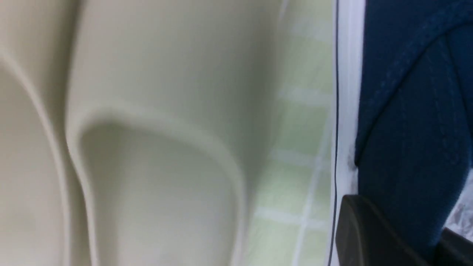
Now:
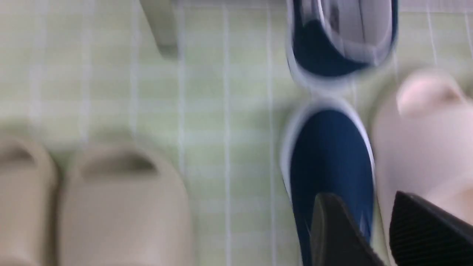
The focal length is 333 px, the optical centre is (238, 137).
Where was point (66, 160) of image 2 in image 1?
out of view
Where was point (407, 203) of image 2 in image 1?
on the gripper
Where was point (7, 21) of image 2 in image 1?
out of view
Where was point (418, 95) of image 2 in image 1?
out of view
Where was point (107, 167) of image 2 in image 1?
out of view
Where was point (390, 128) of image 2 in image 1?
out of view
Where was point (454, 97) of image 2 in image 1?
out of view
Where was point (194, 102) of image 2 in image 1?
out of view
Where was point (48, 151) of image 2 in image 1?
out of view
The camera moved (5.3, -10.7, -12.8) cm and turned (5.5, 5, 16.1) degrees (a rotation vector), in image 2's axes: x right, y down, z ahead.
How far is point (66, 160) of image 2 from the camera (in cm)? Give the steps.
In image 1: out of view, so can't triangulate
Depth ≈ 33.7 cm
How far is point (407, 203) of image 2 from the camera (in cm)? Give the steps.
In image 1: it moves with the camera, so can't triangulate
Depth ≈ 10.8 cm
